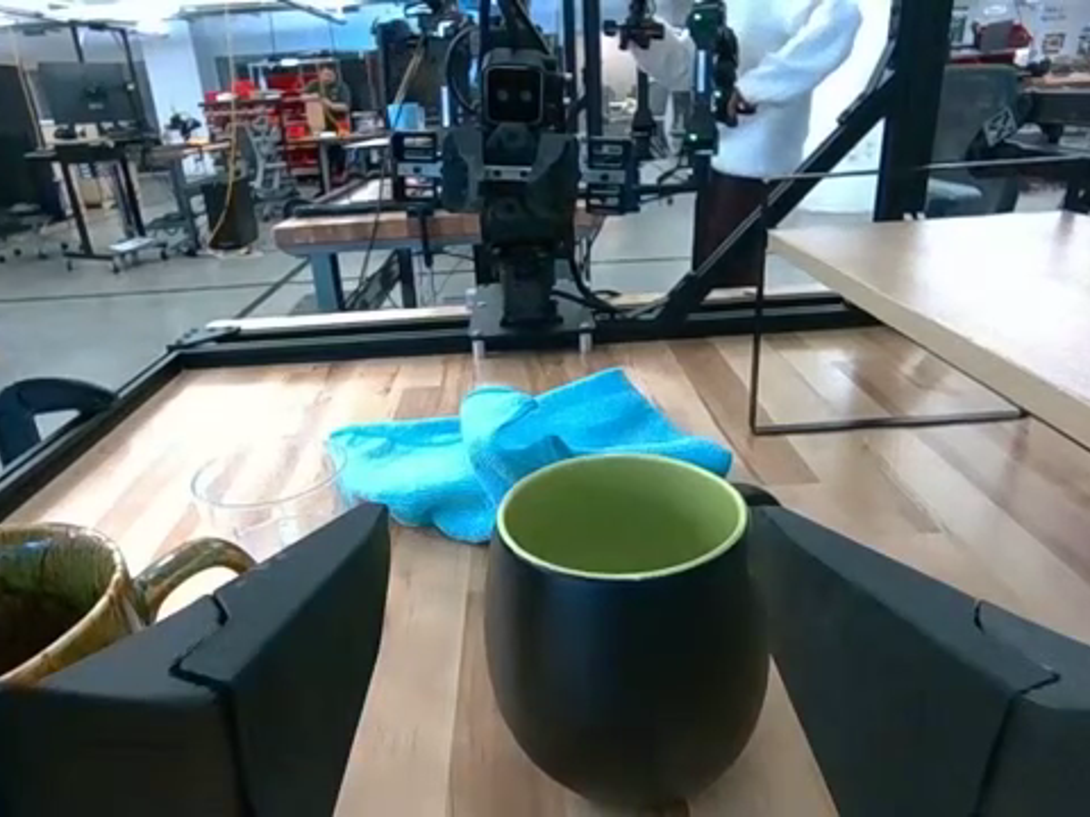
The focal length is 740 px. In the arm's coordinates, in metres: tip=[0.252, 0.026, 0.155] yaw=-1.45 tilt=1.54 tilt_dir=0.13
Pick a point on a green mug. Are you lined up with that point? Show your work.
Green mug: at (625, 613)
Where the gripper would land if lowered straight down: below the picture
Gap right in the picture ≈ 0.014 m
Gap up in the picture ≈ 0.085 m
Picture right, in the arm's axes = (cos(yaw), sin(yaw)) = (cos(-1.45), sin(-1.45)) = (0.121, -0.993)
Picture up, in the arm's axes = (-sin(yaw), cos(yaw)) = (0.993, 0.121)
Move = gap right · picture right + gap up · picture up = 0.014 · (0.121, -0.993) + 0.085 · (0.993, 0.121) = (0.086, -0.004) m
Target = tip + move = (0.252, 0.026) + (0.086, -0.004) = (0.338, 0.022) m
Length of the move = √(0.086² + (-0.004)²) = 0.086 m
Lined up (within 0.02 m)? 0.086 ≥ 0.02, so no
